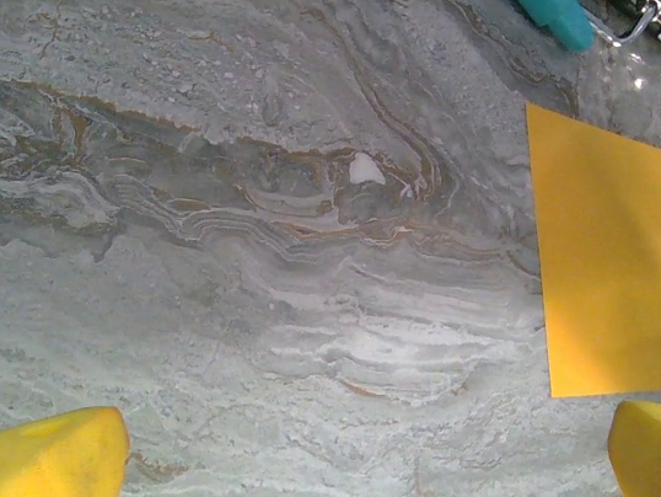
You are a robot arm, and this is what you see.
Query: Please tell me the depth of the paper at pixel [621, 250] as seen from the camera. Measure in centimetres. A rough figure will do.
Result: About 34 centimetres.
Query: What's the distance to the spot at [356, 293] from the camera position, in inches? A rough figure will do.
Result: About 9 inches.
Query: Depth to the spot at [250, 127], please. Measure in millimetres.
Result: About 234 millimetres.
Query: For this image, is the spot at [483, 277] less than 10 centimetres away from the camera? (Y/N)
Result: N.
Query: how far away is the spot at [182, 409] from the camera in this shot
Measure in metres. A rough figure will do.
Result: About 0.20 metres.
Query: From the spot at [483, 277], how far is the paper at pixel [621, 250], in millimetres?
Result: About 141 millimetres.
